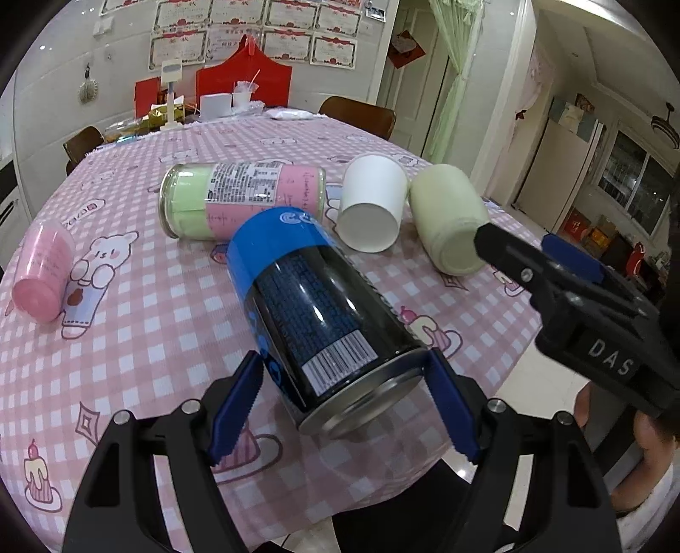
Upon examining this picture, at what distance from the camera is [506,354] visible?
176 mm

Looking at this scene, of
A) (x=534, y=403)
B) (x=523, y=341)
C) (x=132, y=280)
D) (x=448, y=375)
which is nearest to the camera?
(x=448, y=375)

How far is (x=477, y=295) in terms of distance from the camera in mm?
223

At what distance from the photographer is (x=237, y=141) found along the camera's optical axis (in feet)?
1.524

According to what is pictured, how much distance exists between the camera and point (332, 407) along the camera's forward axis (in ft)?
0.275

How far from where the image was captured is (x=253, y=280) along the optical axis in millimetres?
116

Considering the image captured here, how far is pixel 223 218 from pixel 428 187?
18.6 centimetres

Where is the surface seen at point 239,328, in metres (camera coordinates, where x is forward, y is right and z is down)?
(0.159, -0.066, 0.028)

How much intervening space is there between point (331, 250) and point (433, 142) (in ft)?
7.783

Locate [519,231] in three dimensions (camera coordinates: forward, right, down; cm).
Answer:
(36.7, 30.5, -9.0)

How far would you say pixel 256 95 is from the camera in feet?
2.845

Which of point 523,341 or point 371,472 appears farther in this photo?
point 523,341

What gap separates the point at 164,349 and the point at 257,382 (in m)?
0.082

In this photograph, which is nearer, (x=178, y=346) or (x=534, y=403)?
(x=178, y=346)

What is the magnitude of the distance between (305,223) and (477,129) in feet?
7.602

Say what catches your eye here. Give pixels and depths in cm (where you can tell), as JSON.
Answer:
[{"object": "pink checked table", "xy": [162, 323], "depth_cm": 14.7}, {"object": "blue band", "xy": [275, 243]}]

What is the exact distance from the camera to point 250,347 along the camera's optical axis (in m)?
0.151

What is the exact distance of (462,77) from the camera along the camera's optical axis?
1472 millimetres
